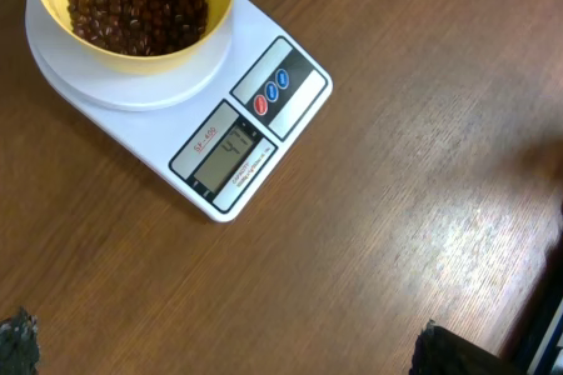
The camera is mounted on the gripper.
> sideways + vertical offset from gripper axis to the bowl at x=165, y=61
Left 40 mm; up 39 mm.
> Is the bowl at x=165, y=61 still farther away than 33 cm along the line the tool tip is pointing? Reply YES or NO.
NO.
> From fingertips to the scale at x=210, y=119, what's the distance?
Around 225 mm.
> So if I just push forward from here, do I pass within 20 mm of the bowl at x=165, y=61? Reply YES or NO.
NO.
